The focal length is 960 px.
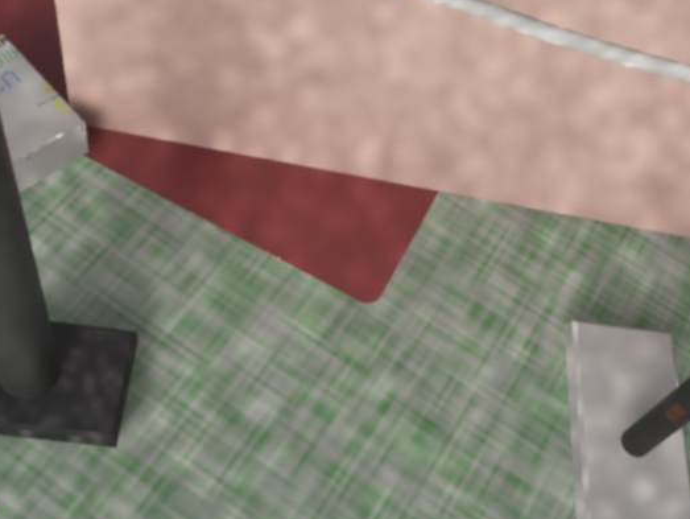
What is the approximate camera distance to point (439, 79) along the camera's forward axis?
458 mm

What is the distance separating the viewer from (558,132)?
0.482m

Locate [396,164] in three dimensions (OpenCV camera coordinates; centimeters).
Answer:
(2.8, -5.2, 52.2)

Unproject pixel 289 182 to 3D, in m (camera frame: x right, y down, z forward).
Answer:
(-0.030, -0.042, 0.525)

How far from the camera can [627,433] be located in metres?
0.460

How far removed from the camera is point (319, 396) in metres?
0.469

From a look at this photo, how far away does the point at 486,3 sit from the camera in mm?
222

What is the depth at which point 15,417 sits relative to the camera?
42.6cm

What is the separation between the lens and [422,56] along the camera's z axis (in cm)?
44.5

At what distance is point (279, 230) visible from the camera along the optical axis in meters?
0.510

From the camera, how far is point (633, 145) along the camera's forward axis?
0.484 meters
